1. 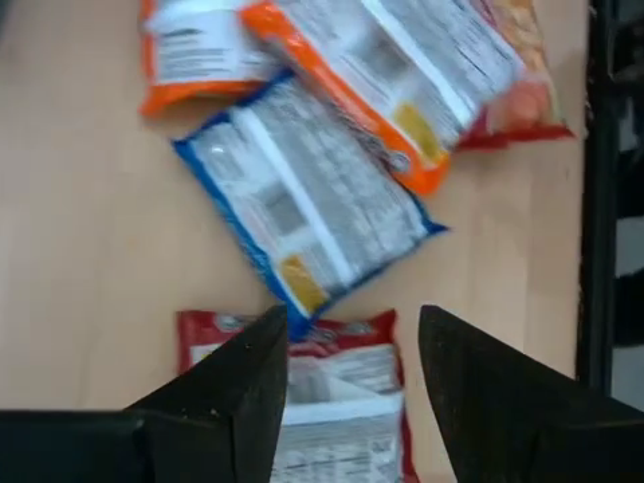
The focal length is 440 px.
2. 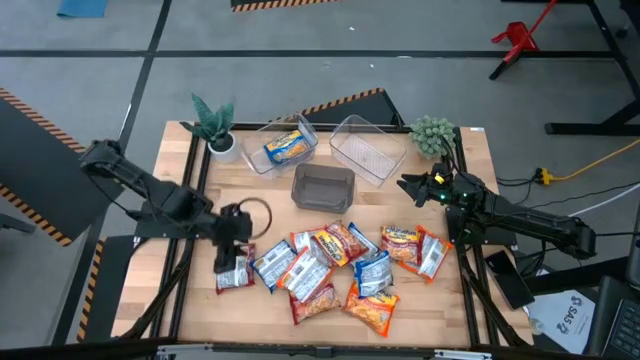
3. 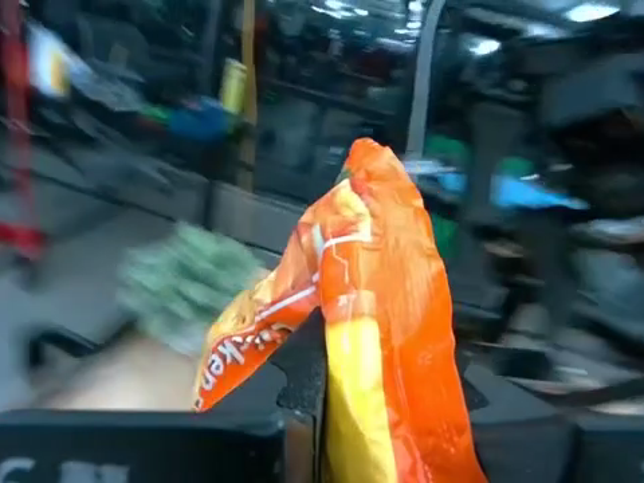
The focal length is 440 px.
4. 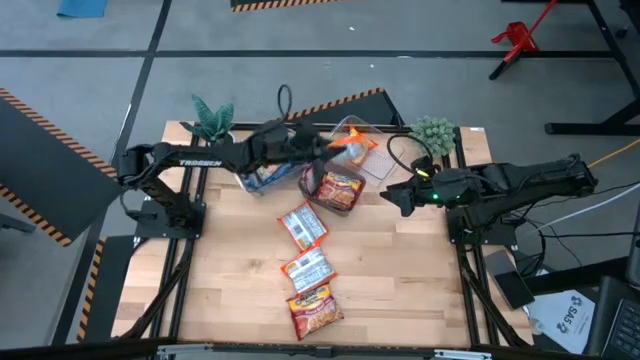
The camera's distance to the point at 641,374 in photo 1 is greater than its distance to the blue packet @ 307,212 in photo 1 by 8.9 cm.
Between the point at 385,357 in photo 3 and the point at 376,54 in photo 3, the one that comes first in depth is the point at 385,357 in photo 3.
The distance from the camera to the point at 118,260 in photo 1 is 25.4 cm.
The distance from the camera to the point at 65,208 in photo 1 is 25.0 cm.
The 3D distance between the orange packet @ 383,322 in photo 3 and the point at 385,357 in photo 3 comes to 0.6 cm.
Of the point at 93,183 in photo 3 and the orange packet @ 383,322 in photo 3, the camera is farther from the point at 93,183 in photo 3.
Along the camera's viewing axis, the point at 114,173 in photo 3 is 303.3 cm out.
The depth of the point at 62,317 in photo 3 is 171.2 cm.
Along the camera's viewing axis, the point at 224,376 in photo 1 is 6.8 cm out.
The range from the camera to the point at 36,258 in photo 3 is 200.9 cm.
